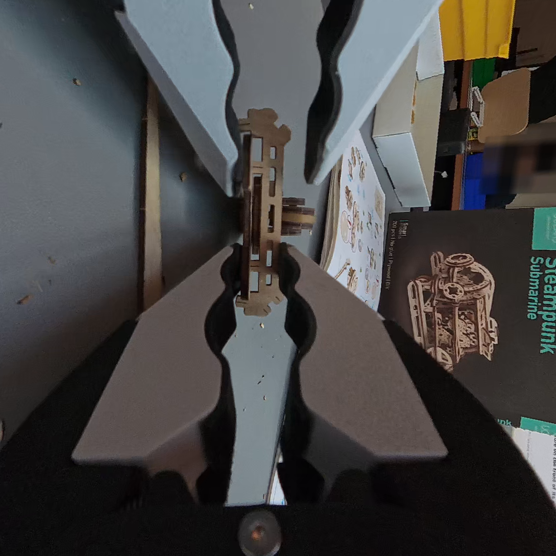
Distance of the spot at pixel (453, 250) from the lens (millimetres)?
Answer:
About 370 mm
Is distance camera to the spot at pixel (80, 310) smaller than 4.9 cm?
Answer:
No
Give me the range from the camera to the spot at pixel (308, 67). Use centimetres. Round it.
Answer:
About 21 cm
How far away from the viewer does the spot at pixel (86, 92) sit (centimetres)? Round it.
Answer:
About 10 cm
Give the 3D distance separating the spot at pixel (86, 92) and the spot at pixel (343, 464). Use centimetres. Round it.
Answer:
About 11 cm
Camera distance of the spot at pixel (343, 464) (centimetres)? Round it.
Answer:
About 7 cm
